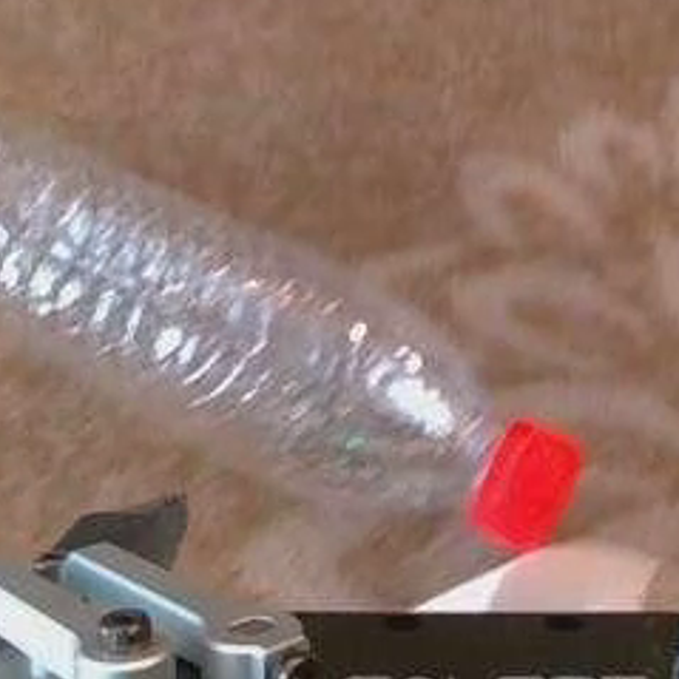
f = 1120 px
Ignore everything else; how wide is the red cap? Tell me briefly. Probably around 2.5 cm.
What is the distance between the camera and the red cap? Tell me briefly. Looks like 27.6 cm.
